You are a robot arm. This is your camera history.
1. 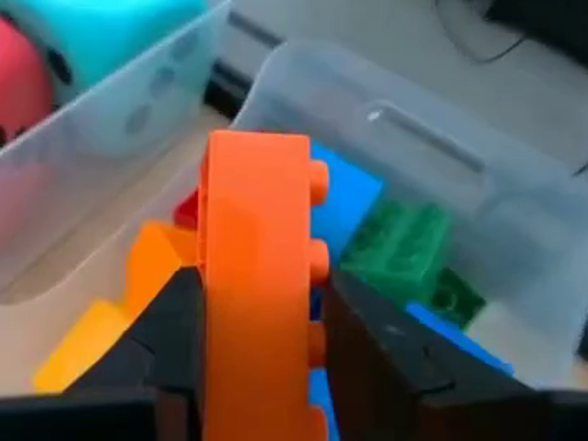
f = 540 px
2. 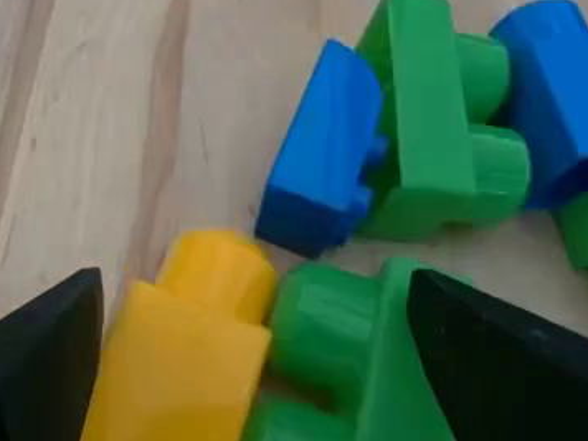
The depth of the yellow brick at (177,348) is 9.7 cm.
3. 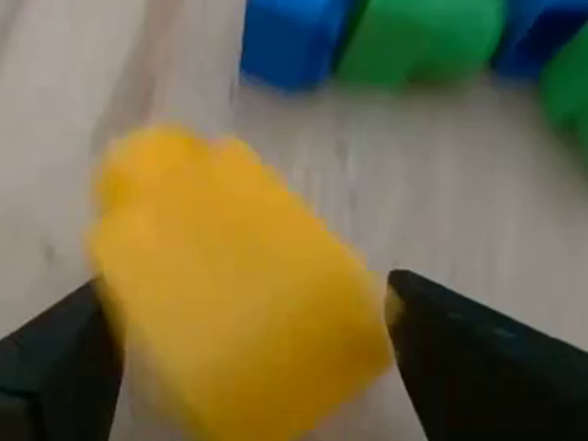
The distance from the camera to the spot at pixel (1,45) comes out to 14.6 cm.
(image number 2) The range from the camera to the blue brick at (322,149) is 11.7 cm.
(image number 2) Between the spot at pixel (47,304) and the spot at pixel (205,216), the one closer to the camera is the spot at pixel (47,304).
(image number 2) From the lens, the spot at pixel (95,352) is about 9.3 cm away.
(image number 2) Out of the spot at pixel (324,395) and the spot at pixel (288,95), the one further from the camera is the spot at pixel (288,95).
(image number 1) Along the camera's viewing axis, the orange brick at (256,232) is 10.1 cm out.
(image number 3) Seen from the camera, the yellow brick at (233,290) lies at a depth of 8.8 cm.
